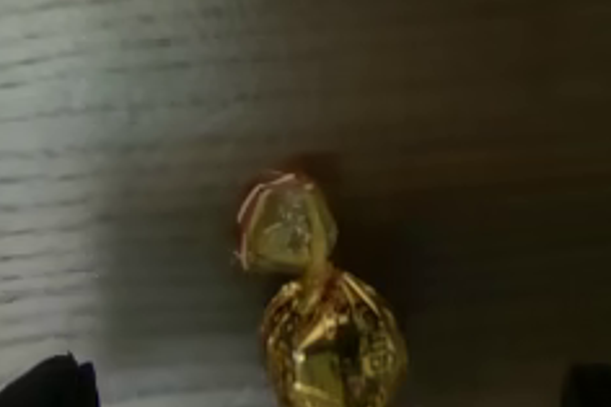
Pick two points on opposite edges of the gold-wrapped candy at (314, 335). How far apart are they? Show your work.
Actual size ≈ 2.0 cm
Edge pixels: (262, 349), (392, 316)
Size in pixels = √((392 − 262)² + (349 − 316)²) = 134 px
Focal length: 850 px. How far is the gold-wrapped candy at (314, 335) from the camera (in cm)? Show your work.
Distance = focal length × actual size / size in pixels = 850 × 2.0 / 134 = 12.7 cm
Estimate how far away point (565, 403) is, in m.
0.141
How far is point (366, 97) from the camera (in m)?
0.133
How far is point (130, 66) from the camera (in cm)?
12.9
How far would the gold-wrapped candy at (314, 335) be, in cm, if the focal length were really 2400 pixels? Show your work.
Distance = focal length × actual size / size in pixels = 2400 × 2.0 / 134 = 35.8 cm
